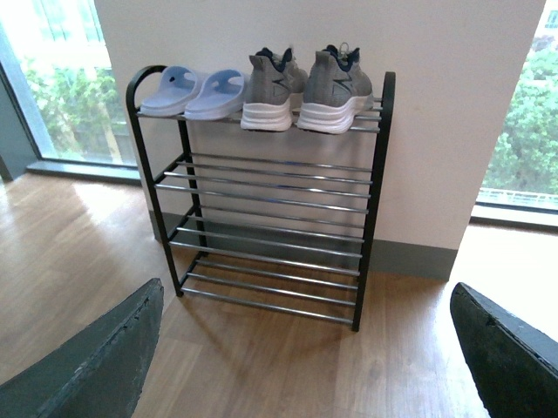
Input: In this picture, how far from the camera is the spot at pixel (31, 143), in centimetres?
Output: Looks like 153.3 cm.
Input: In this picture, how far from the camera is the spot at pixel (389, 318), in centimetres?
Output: Looks like 87.4 cm.
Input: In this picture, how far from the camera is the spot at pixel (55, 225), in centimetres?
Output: Looks like 131.0 cm.
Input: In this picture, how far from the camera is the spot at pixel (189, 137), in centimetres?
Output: Looks like 92.1 cm.
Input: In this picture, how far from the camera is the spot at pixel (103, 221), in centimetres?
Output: Looks like 132.5 cm.
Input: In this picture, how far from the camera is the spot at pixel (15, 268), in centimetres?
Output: Looks like 111.4 cm.
